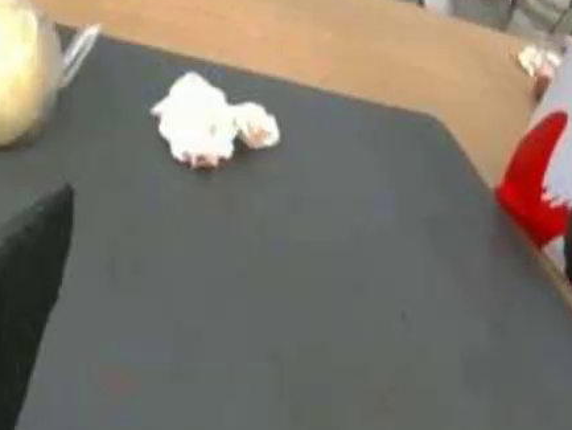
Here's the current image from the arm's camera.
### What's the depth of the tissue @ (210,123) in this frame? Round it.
41 cm.

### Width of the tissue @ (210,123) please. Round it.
7 cm.

